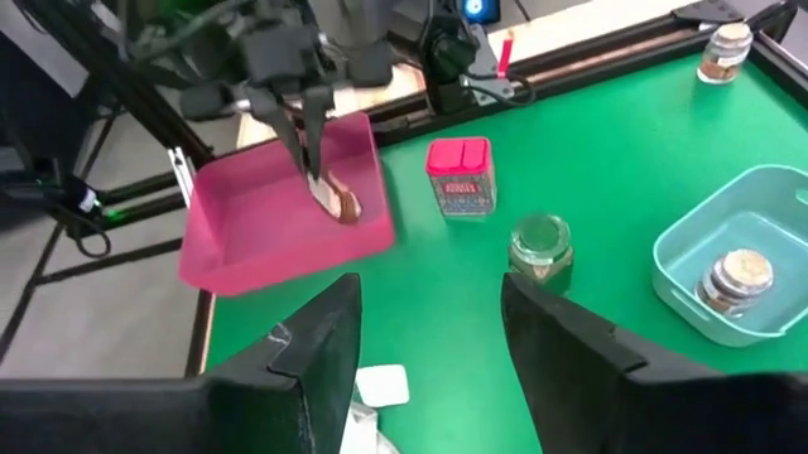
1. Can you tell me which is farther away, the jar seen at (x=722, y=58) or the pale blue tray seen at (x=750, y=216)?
The jar.
